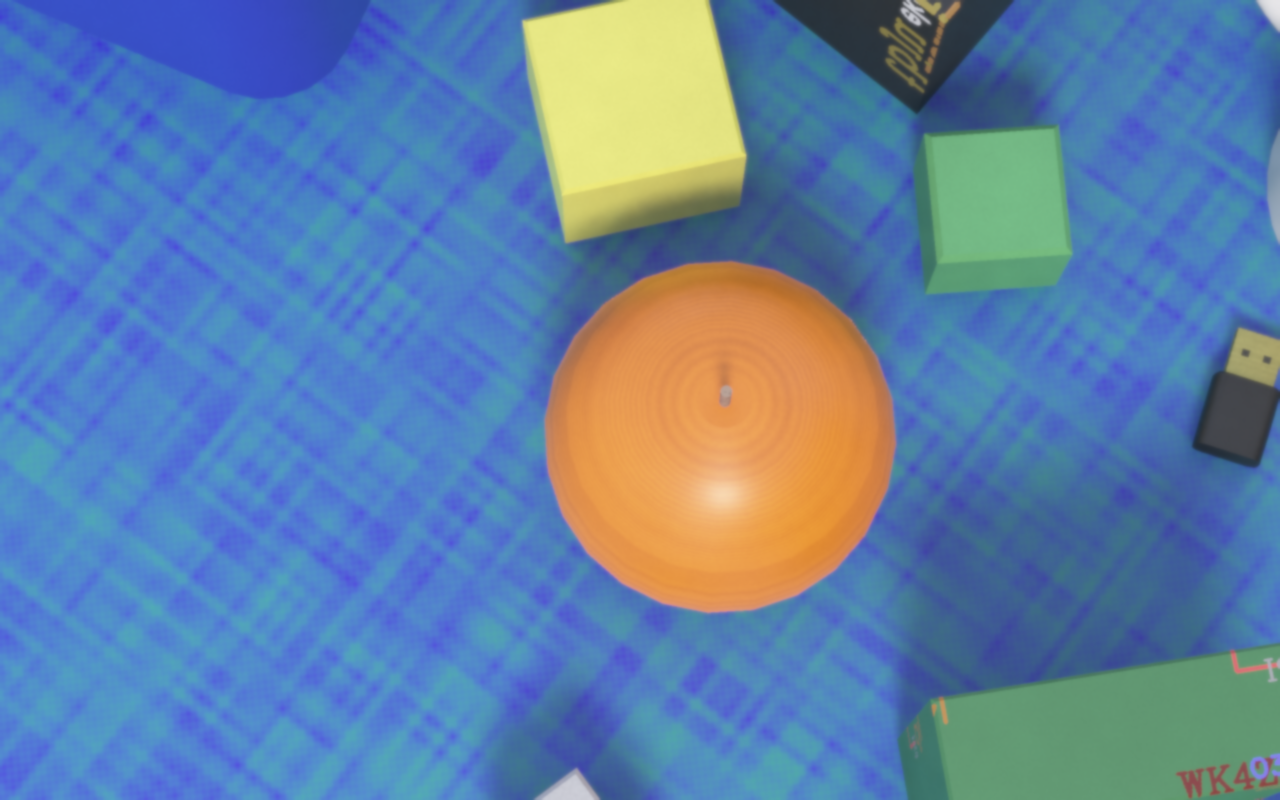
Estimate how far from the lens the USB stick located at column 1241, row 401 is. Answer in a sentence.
The camera sees the USB stick located at column 1241, row 401 at a depth of 71.5 cm.

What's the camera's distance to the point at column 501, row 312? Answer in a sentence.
The depth at the point at column 501, row 312 is 72.8 cm.

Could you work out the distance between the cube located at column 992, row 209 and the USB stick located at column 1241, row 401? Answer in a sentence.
The real-world distance between the cube located at column 992, row 209 and the USB stick located at column 1241, row 401 is approximately 7.6 cm.

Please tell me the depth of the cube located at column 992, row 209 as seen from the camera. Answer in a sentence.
The cube located at column 992, row 209 appears at a camera distance of 70.1 cm.

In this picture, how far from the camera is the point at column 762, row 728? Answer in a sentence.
From the lens, the point at column 762, row 728 is about 70.7 cm away.

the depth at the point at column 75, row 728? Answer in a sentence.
The point at column 75, row 728 lies at roughly 70.6 cm from the camera.

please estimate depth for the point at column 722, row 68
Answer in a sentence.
The distance from the camera to the point at column 722, row 68 is 69.7 cm.

